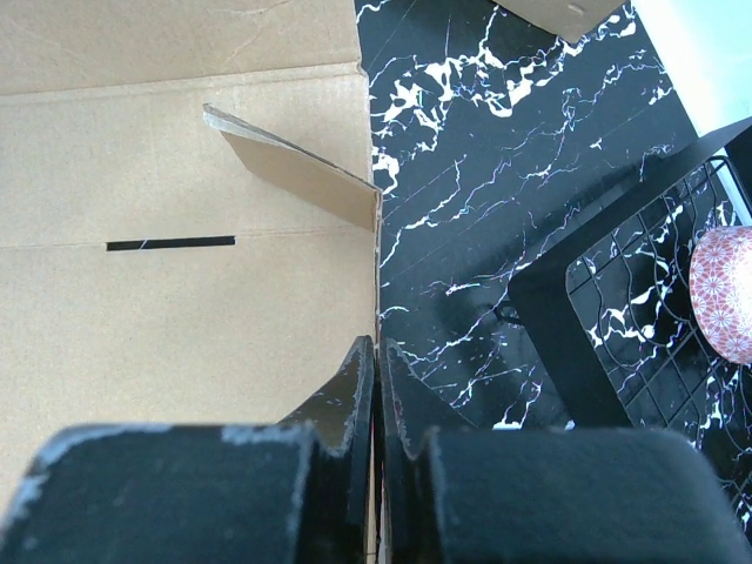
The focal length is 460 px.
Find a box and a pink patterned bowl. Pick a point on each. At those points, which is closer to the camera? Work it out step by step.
Box: pixel (139, 329), depth ≈ 20.7 cm
Pink patterned bowl: pixel (722, 259), depth ≈ 35.1 cm
Comparison: 20.7 < 35.1
Answer: box
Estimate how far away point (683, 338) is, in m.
0.391
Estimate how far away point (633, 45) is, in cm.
41.1
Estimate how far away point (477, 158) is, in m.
0.325
